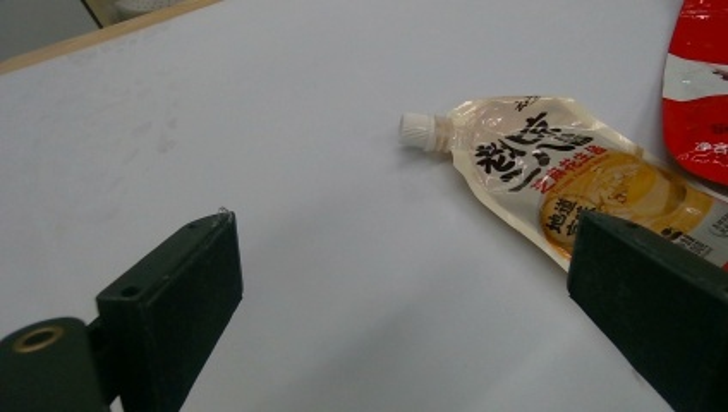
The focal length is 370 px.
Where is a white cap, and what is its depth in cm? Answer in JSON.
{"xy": [418, 136], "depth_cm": 19.7}
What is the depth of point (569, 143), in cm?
19.1
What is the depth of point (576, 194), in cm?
16.4
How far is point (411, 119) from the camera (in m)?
0.196
